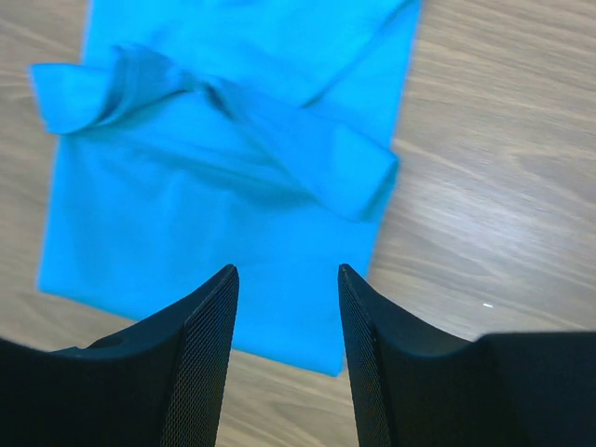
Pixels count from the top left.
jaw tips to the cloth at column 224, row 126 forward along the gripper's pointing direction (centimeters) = 10.9
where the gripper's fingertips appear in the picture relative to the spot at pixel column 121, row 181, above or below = below
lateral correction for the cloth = left
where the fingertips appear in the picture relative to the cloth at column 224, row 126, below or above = below
